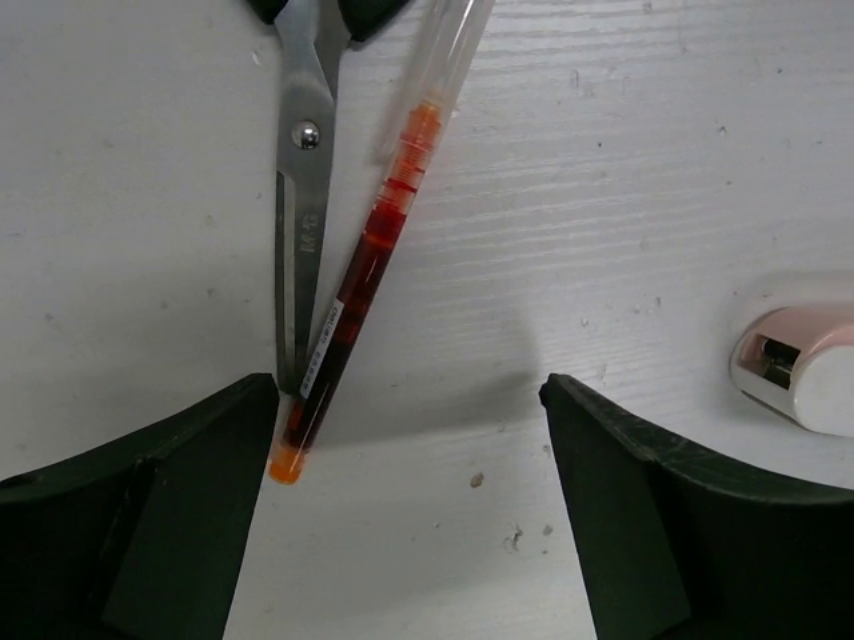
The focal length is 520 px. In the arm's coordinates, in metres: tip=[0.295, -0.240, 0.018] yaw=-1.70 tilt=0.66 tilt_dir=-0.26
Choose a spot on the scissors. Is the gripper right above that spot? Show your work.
Scissors: at (315, 27)
Spot straight below the gripper: (409, 377)
Offset right in the image ≈ -0.021 m
Offset up in the image ≈ 0.092 m
Image right, in the arm's axes = (cos(yaw), sin(yaw)) = (cos(-1.70), sin(-1.70)) = (-0.129, -0.992)
Image up, in the arm's axes = (-sin(yaw), cos(yaw)) = (0.992, -0.129)
Move = offset right · image right + offset up · image up = -0.021 · (-0.129, -0.992) + 0.092 · (0.992, -0.129) = (0.094, 0.009) m
Target = tip + move = (0.295, -0.240) + (0.094, 0.009) = (0.389, -0.231) m
Distance to move = √(0.094² + 0.009²) = 0.094 m
Lined up (within 0.02 m)? 0.094 ≥ 0.02, so no
